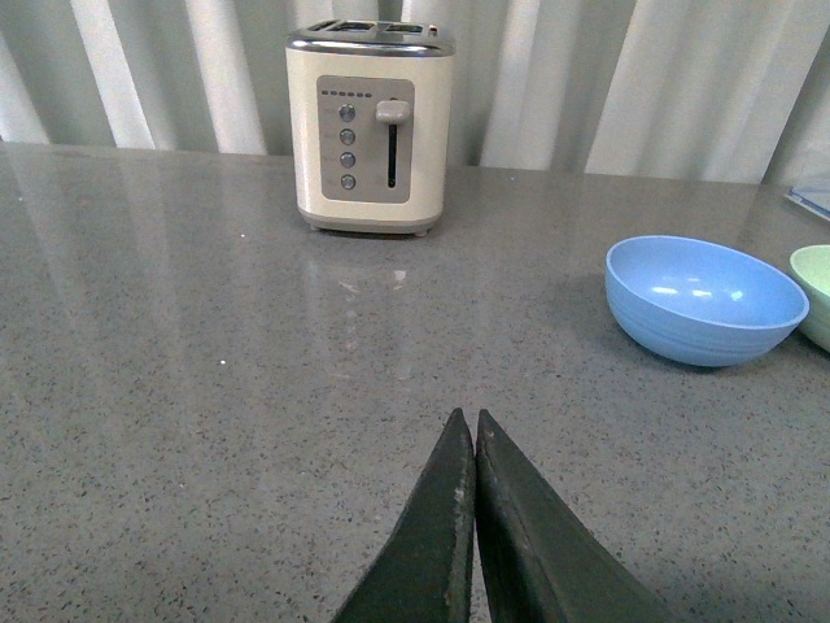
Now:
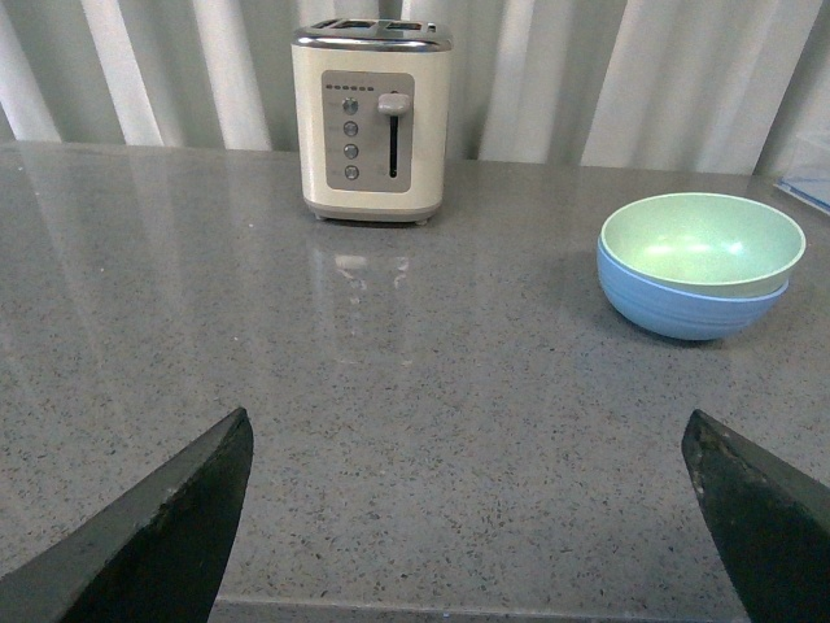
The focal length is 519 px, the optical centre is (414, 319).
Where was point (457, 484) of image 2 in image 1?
hidden
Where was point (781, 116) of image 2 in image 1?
[791, 124]
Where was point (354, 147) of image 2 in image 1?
[351, 155]
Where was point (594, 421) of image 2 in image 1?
[605, 458]
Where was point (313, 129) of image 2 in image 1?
[307, 136]
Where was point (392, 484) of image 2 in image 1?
[387, 532]
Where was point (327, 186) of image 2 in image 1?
[322, 196]
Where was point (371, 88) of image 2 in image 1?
[369, 95]
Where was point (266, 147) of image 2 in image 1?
[261, 151]
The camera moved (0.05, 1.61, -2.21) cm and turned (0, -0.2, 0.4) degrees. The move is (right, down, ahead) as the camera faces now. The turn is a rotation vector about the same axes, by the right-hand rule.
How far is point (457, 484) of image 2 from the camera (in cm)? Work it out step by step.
Same point in image 1: hidden, so can't triangulate
Depth by eye ≈ 26.7 cm
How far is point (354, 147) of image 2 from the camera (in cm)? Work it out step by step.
Same point in image 1: (351, 155)
Lens distortion: small
With the camera's turn undone = (351, 155) rotated by (0, 0.2, -0.4) degrees = (352, 156)
Parallax in y = 156 - 147 = 9 px, too small to triangulate
Depth by eye ≈ 48.9 cm
